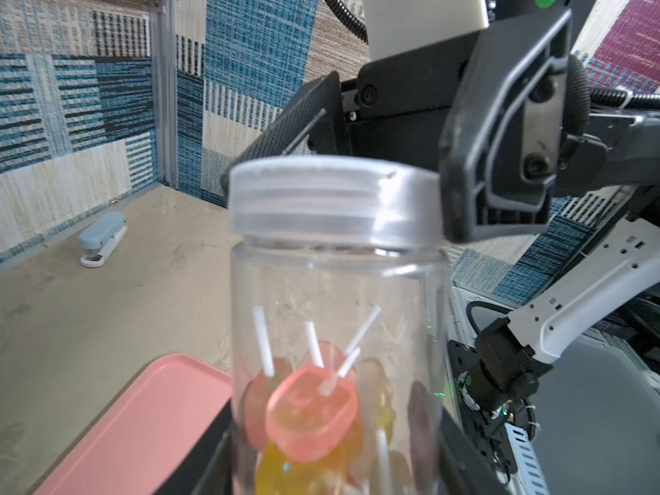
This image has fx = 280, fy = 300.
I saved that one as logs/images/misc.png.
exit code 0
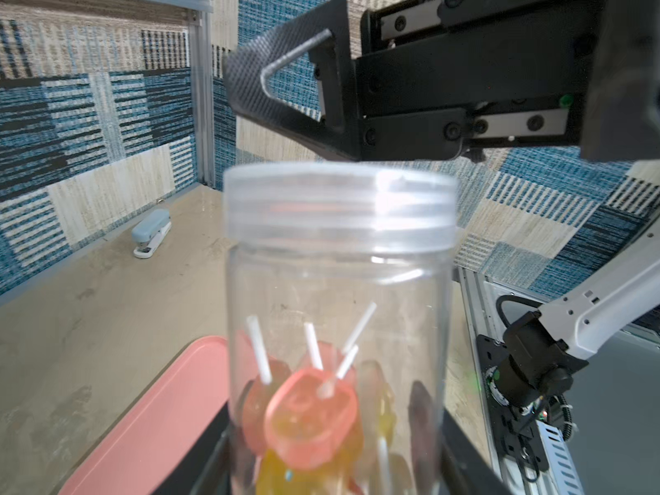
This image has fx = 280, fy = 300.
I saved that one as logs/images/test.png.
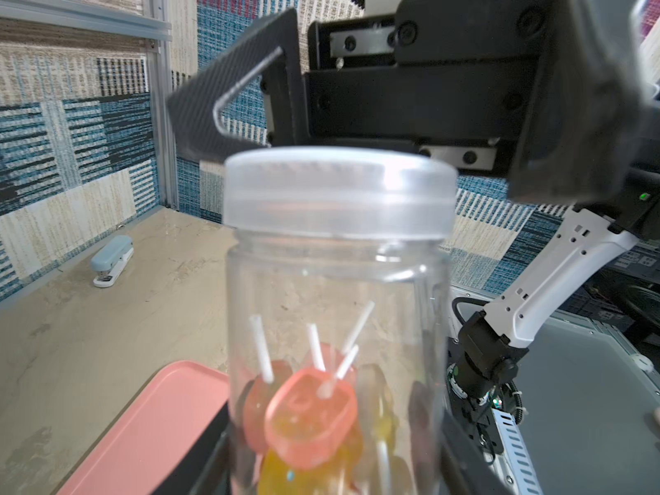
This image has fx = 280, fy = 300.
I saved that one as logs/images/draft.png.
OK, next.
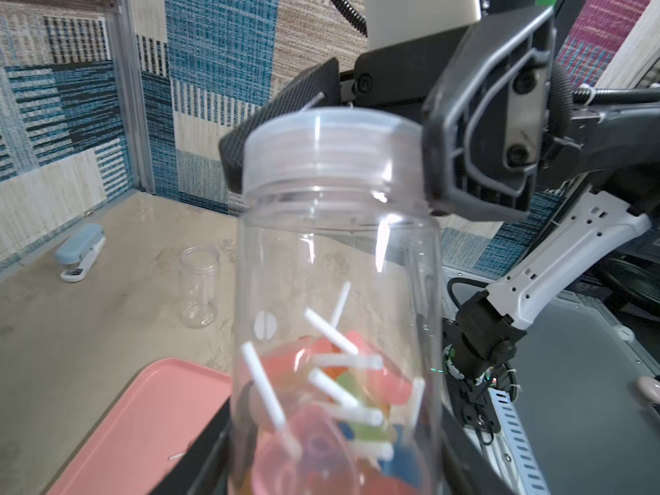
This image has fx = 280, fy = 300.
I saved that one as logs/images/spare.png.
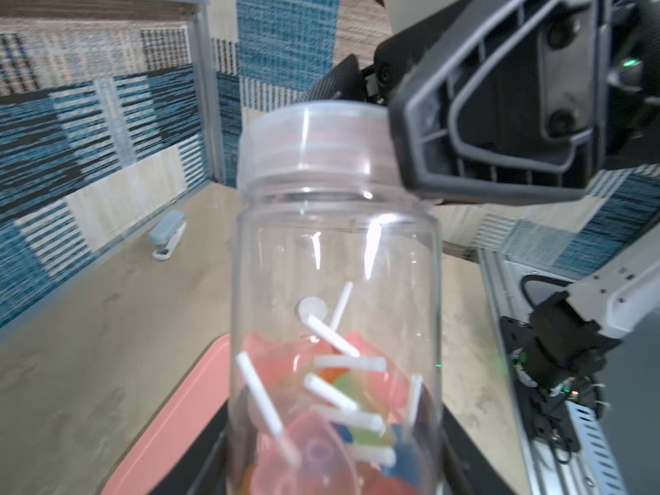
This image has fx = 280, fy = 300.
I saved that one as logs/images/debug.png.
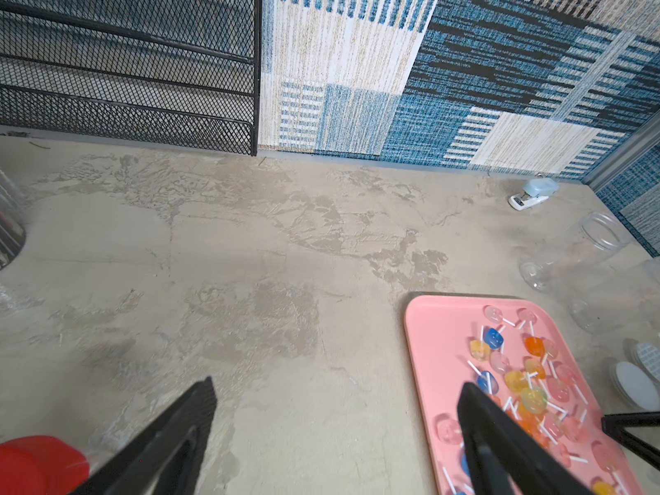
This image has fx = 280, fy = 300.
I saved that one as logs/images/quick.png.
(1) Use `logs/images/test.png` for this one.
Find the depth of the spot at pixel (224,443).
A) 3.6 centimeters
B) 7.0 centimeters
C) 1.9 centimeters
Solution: B) 7.0 centimeters
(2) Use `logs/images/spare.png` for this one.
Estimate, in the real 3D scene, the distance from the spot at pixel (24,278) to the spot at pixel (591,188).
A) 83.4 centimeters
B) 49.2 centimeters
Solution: A) 83.4 centimeters
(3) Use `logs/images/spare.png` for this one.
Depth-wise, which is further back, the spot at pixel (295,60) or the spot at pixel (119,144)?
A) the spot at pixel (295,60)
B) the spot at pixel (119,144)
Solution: B) the spot at pixel (119,144)
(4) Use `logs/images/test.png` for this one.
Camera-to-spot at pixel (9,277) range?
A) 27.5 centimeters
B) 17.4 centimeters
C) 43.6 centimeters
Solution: C) 43.6 centimeters
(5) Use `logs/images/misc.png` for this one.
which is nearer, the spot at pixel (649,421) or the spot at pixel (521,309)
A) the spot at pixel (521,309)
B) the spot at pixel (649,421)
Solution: A) the spot at pixel (521,309)
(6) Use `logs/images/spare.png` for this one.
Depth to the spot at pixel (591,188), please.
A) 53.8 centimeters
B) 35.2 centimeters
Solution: B) 35.2 centimeters
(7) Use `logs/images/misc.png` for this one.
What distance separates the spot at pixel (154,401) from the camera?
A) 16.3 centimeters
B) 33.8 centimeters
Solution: B) 33.8 centimeters
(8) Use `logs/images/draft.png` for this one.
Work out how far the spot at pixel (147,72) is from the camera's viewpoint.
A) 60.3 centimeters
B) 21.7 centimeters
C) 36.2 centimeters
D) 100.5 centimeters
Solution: A) 60.3 centimeters
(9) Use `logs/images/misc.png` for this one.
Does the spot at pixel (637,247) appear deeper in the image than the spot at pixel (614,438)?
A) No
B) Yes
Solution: A) No
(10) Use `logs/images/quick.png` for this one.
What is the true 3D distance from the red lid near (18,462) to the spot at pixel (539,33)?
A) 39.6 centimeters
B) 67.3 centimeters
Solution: B) 67.3 centimeters
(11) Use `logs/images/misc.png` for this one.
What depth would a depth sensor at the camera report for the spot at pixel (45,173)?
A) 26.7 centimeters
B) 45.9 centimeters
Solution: B) 45.9 centimeters
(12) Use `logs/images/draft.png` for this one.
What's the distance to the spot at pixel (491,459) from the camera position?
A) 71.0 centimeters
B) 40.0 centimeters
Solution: B) 40.0 centimeters
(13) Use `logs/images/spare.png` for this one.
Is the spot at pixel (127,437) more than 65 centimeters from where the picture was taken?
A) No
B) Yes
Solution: A) No
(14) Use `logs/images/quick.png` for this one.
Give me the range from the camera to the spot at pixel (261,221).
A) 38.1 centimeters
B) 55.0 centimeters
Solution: A) 38.1 centimeters
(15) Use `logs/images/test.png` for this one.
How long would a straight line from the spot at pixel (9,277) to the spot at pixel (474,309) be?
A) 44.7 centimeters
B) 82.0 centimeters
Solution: B) 82.0 centimeters
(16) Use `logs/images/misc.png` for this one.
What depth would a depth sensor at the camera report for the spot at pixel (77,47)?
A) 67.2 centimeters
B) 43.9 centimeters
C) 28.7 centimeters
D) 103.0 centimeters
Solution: B) 43.9 centimeters
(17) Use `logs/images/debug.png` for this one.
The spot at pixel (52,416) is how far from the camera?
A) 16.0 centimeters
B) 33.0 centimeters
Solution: B) 33.0 centimeters
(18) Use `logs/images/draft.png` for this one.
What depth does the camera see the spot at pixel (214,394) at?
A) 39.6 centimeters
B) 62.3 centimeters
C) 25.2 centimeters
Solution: A) 39.6 centimeters
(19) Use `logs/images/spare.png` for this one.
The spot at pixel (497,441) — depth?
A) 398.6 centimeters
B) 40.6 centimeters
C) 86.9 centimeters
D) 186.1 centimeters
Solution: B) 40.6 centimeters
